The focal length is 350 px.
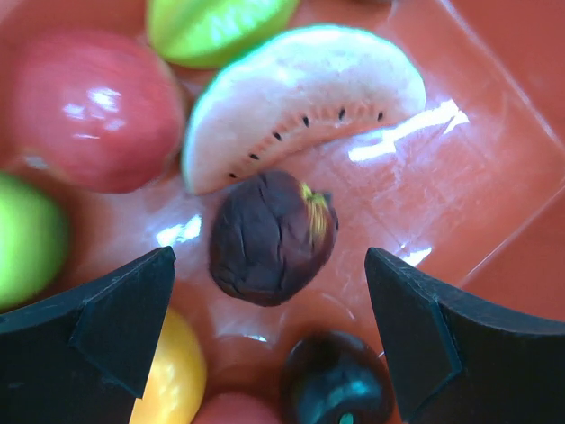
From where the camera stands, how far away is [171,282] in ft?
0.487

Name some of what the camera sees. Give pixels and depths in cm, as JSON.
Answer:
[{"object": "glossy dark plum", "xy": [339, 382], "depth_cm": 17.4}, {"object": "red fruit", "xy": [91, 112], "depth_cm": 14.0}, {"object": "pink melon slice", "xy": [308, 94], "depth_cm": 18.4}, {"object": "wrinkled dark plum", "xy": [272, 238], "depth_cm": 15.8}, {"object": "starfruit", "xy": [218, 21], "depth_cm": 16.9}]

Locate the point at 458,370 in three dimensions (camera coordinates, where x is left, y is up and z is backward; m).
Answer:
(-0.037, -0.034, -0.074)

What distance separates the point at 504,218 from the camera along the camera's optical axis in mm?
228

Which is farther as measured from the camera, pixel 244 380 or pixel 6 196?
pixel 244 380

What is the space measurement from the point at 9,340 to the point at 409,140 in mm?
214

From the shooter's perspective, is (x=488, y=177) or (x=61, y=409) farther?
(x=488, y=177)

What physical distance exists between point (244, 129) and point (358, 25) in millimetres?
98

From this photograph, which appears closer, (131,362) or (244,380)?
(131,362)

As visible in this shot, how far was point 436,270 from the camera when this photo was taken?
230 millimetres

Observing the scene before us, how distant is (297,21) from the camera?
0.684ft

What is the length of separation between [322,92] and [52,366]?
0.163 meters

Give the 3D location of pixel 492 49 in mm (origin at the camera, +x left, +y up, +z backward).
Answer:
(-128, 99, -213)

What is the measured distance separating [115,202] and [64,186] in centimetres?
3.1

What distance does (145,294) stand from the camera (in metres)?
0.120

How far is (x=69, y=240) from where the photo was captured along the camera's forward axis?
200 millimetres

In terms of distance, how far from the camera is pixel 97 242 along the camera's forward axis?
214 mm

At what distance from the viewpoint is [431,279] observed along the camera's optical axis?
0.343 feet
